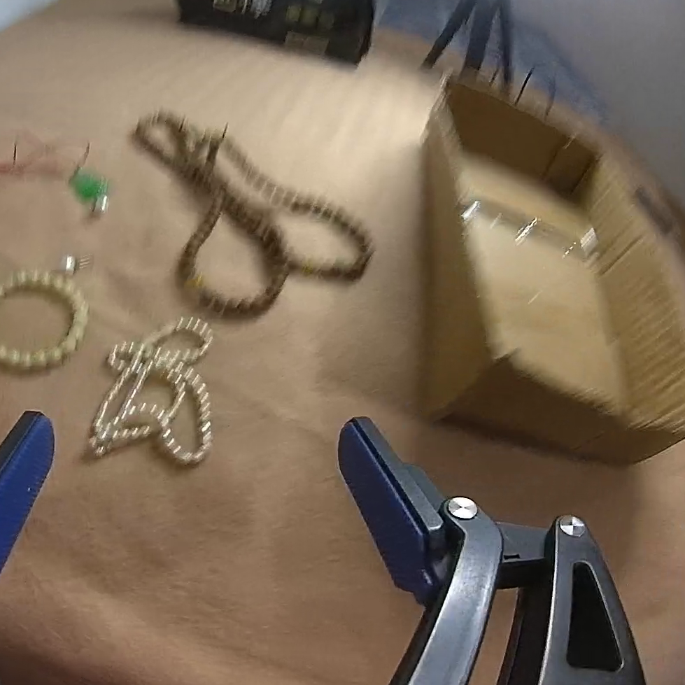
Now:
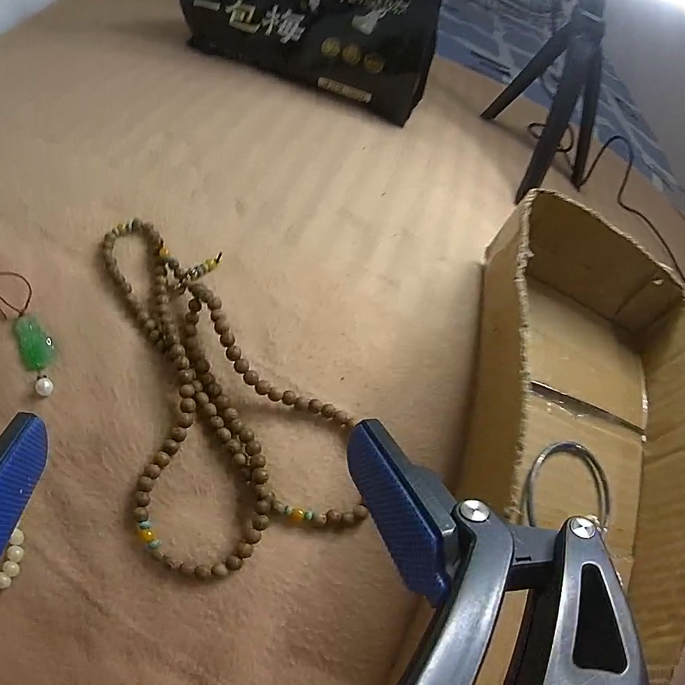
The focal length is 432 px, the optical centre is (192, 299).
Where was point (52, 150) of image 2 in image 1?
[83, 85]
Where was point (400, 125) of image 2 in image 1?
[353, 65]
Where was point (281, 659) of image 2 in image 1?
[324, 383]
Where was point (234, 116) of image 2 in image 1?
[222, 62]
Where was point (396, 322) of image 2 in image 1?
[360, 167]
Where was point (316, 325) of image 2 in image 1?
[301, 166]
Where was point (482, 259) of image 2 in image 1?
[422, 138]
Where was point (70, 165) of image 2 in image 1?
[100, 92]
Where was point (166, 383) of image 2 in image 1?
[197, 197]
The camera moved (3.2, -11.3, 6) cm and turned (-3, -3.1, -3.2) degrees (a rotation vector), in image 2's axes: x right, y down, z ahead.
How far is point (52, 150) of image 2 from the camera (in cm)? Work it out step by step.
In image 1: (83, 85)
Lens distortion: too large to triangulate
Estimated depth: about 29.2 cm
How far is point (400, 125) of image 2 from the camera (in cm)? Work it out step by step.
In image 1: (353, 65)
Lens distortion: too large to triangulate
Estimated depth: about 31.1 cm
